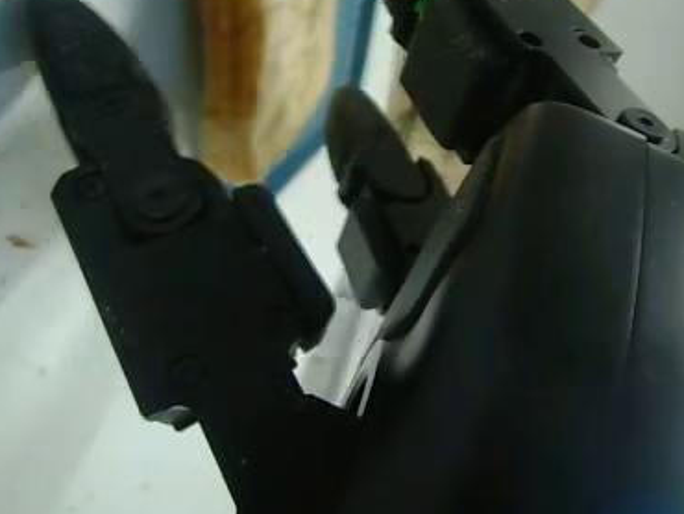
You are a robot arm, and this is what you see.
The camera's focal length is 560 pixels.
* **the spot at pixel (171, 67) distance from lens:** 6.4 inches.
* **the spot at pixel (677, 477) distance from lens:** 2.1 inches.
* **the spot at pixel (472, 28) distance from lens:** 3.7 inches.
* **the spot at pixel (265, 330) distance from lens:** 2.9 inches.
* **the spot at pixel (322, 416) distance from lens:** 2.8 inches.
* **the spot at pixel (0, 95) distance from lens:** 4.2 inches.
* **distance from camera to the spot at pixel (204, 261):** 3.0 inches.
